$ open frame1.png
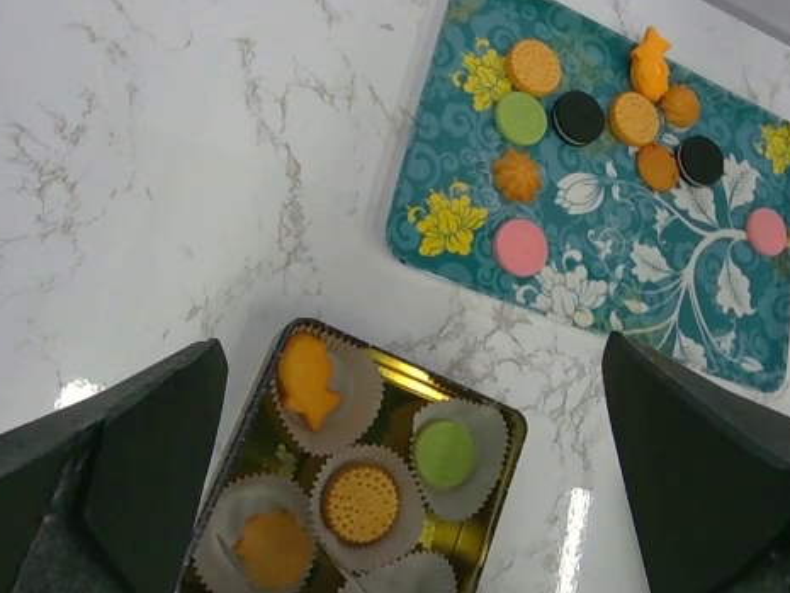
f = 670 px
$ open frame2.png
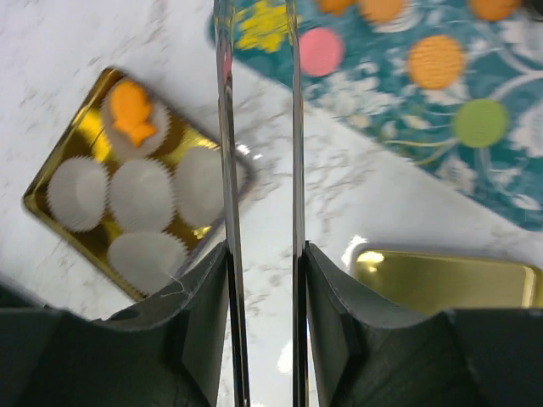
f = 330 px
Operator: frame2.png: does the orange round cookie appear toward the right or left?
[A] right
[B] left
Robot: A
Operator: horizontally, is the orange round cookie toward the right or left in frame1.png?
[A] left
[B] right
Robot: B
